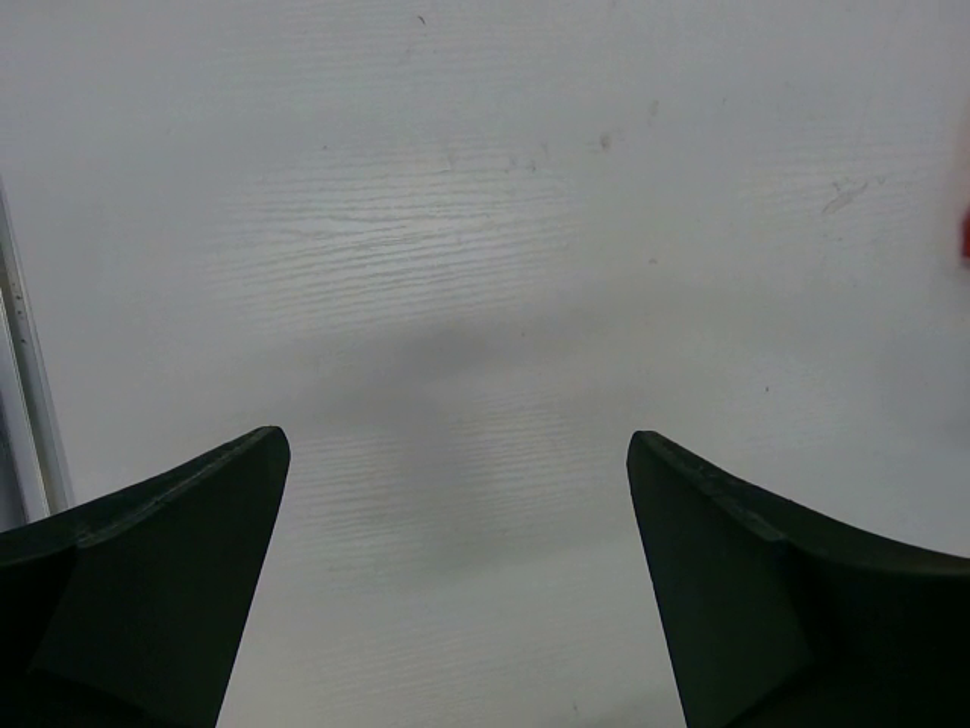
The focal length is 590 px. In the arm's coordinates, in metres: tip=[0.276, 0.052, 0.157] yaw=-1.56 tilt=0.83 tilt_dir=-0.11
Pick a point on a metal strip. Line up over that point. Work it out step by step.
Metal strip: pixel (32, 431)
Going straight down, the gripper lands at: (430, 390)
Error right in the picture: about -0.187 m
Error up in the picture: about -0.019 m
Picture right, in the arm's axes = (cos(yaw), sin(yaw)) = (cos(-1.56), sin(-1.56)) = (0.011, -1.000)
Picture up, in the arm's axes = (-sin(yaw), cos(yaw)) = (1.000, 0.011)
Move = error right * picture right + error up * picture up = -0.187 * (0.011, -1.000) + (-0.019) * (1.000, 0.011) = (-0.021, 0.187) m
Goal = tip + move = (0.276, 0.052) + (-0.021, 0.187) = (0.255, 0.239) m
Length of the move = sqrt((-0.021)^2 + 0.187^2) = 0.188 m
Lined up already (within 0.02 m)? 0.188 >= 0.02, so no
